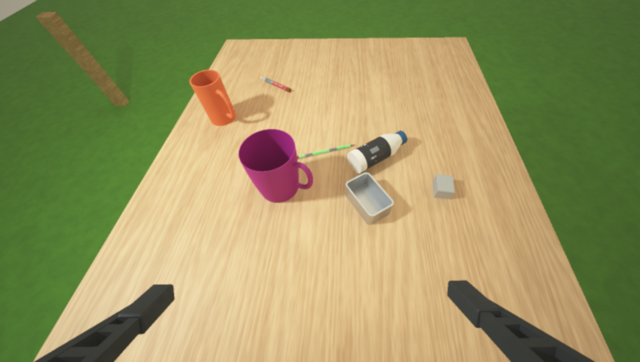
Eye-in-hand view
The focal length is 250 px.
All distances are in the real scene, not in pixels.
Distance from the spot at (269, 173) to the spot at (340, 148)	21 centimetres
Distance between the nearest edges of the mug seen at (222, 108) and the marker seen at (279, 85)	14 centimetres
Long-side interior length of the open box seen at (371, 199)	8 centimetres
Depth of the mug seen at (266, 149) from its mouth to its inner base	11 centimetres
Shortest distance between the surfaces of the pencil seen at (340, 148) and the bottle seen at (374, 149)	3 centimetres
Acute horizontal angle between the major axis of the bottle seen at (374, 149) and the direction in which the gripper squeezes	31 degrees
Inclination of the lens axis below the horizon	55 degrees
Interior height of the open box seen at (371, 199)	3 centimetres
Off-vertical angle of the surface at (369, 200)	90 degrees
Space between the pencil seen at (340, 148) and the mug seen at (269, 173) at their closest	3 centimetres
